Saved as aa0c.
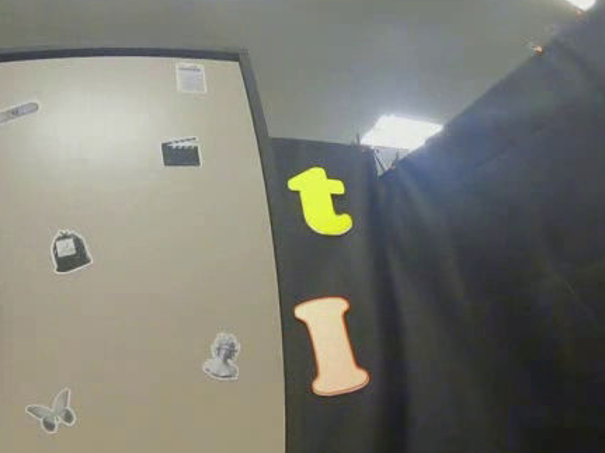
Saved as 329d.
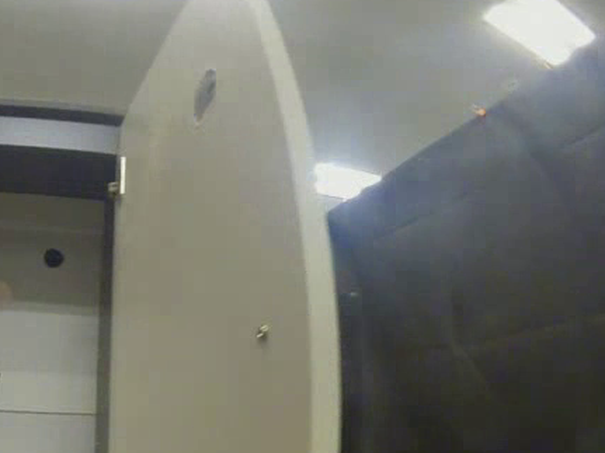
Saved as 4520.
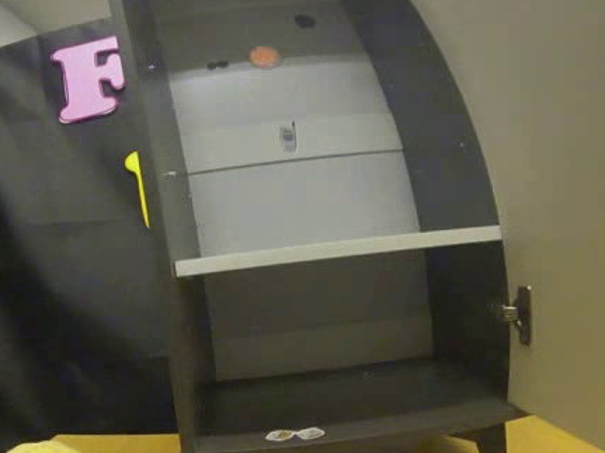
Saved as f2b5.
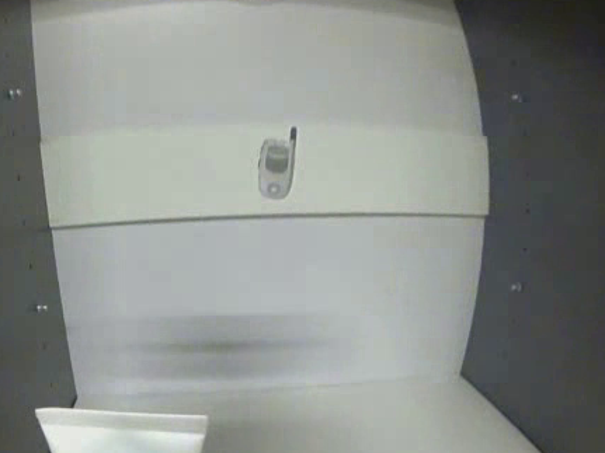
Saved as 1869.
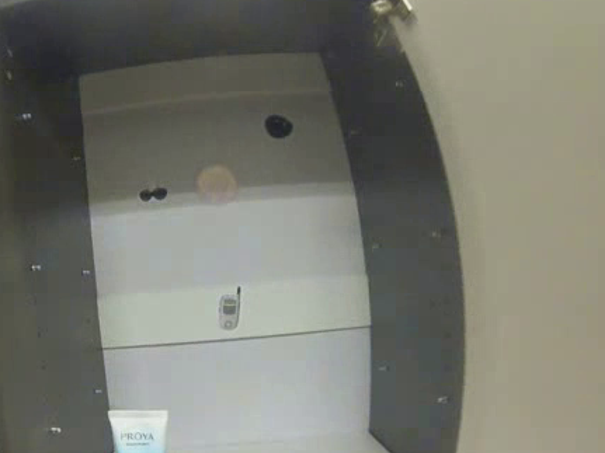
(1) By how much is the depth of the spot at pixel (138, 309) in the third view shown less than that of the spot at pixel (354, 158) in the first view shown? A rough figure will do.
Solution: 0.87 metres
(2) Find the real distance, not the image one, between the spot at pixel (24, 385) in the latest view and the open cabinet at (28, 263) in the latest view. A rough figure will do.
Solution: 0.12 metres
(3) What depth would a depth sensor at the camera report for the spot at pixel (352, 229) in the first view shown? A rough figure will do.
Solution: 1.53 metres
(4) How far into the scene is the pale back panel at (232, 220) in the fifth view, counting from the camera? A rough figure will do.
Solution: 0.59 metres
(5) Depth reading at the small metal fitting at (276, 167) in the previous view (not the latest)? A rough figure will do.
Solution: 0.33 metres
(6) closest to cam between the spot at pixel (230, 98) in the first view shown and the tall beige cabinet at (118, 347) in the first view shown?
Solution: the tall beige cabinet at (118, 347) in the first view shown
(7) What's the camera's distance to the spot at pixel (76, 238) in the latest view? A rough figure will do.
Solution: 0.48 metres
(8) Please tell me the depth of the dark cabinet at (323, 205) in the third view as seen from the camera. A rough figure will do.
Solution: 0.71 metres
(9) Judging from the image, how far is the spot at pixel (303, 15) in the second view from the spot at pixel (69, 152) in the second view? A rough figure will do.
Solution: 1.76 metres
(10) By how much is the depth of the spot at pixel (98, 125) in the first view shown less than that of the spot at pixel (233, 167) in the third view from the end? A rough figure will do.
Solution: 0.24 metres
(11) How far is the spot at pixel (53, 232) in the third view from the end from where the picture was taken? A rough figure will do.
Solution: 0.88 metres
